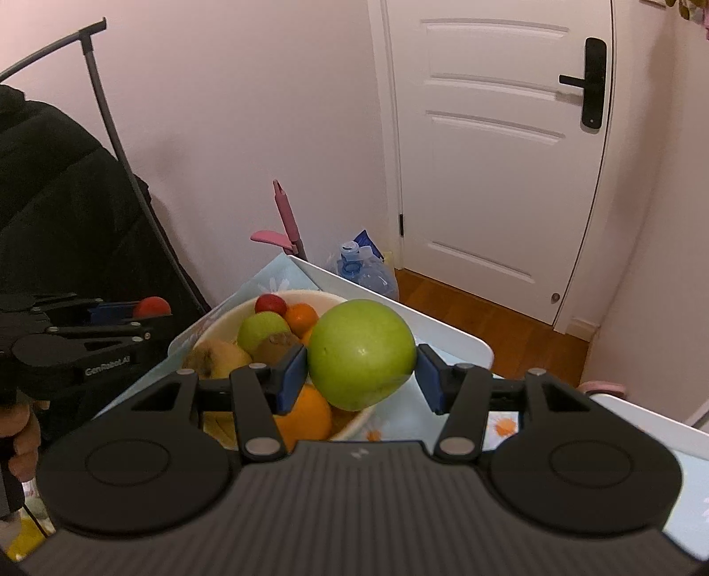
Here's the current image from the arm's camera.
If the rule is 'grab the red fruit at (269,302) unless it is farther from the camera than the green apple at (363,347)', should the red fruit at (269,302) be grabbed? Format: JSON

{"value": "no"}

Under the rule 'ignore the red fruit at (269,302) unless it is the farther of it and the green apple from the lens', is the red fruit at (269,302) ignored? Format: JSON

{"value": "no"}

